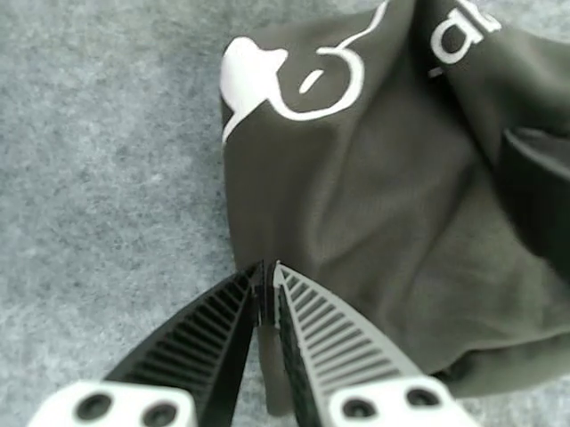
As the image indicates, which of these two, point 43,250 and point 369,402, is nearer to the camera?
point 369,402

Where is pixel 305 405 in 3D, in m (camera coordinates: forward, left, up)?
(0.087, -0.006, -0.042)

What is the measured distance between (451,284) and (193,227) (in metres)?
0.10

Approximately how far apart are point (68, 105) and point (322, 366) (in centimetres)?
14.7

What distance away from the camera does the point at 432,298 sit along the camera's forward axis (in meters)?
0.14

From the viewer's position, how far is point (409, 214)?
0.476 feet

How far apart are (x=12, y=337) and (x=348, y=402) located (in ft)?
0.46

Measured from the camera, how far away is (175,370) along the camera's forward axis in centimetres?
8.4

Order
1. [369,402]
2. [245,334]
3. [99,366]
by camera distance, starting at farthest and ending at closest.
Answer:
1. [99,366]
2. [245,334]
3. [369,402]

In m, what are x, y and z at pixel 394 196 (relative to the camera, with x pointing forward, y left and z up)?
(0.145, -0.041, 0.005)

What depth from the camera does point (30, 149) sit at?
163 millimetres

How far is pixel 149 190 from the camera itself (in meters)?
0.17

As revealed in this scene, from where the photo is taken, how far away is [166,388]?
3.11 inches

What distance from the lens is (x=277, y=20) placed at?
0.18m

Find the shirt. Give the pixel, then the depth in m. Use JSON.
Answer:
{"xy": [374, 195], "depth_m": 0.144}

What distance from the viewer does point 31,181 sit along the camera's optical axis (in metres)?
0.16

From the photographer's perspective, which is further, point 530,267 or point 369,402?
point 530,267
